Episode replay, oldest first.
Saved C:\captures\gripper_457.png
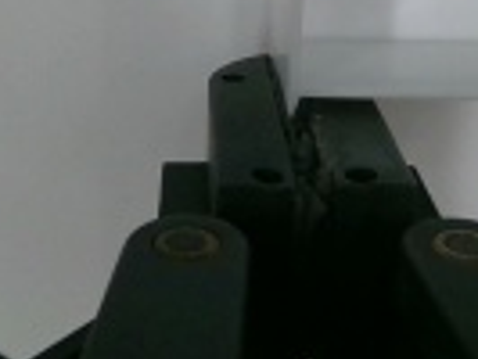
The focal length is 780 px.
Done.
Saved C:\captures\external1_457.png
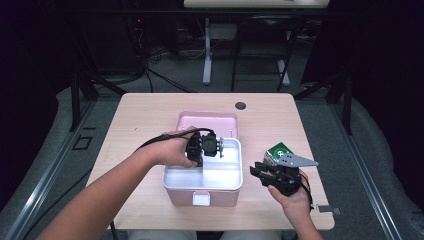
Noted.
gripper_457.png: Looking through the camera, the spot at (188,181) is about 3.7in away.
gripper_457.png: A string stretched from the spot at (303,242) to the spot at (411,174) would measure 0.5in.
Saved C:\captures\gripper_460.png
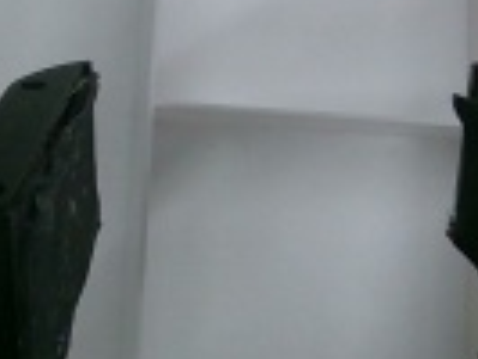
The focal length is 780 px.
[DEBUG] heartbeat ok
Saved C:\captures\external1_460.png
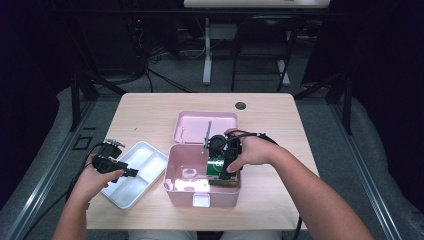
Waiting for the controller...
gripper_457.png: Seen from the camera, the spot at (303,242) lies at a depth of 3.3in.
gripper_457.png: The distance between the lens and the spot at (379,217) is 3.2in.
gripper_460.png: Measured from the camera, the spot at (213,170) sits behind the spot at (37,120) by 3.3in.
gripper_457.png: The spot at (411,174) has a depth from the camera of 3.4in.
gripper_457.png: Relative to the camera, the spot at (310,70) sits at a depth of 4.9in.
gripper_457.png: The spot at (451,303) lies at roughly 2.7in from the camera.
